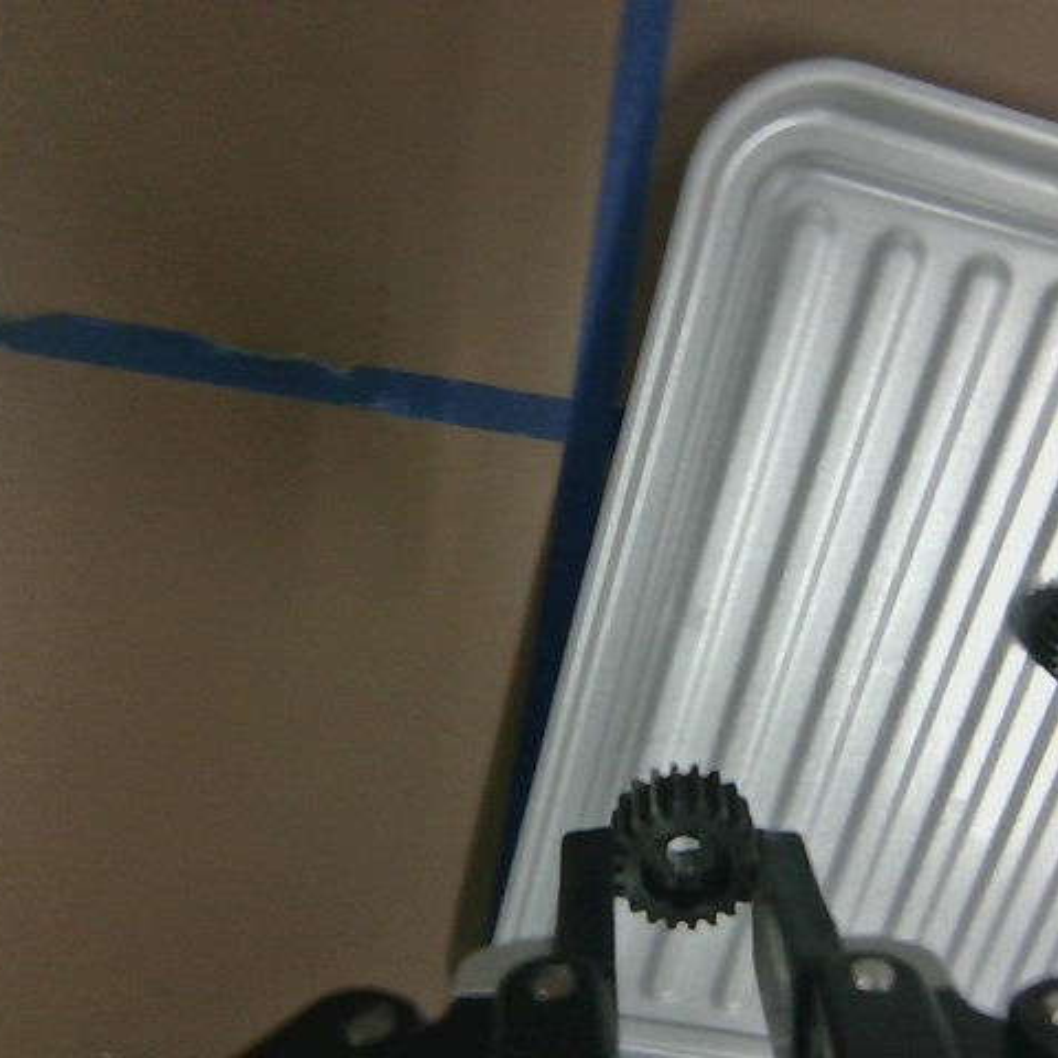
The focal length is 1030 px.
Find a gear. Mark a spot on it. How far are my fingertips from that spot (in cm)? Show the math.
Where the fingertips would meet: pixel (681, 898), depth ≈ 16.0 cm
Gear: pixel (686, 847), depth ≈ 15.8 cm
Ahead = object depth − fingertip depth = 15.8 − 16.0 = -0.2 cm
Right of the fingertips ≈ 0.1 cm
Down from the fingertips ≈ -0.9 cm
Total distance = √(ahead² + right² + down²) = √((-0.2)² + 0.1² + (-0.9)²) = 0.9 cm
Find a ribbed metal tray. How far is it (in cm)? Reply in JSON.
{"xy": [977, 351], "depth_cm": 22.6}
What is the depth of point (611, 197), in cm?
21.2
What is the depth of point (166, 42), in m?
0.197
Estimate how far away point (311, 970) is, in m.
0.269
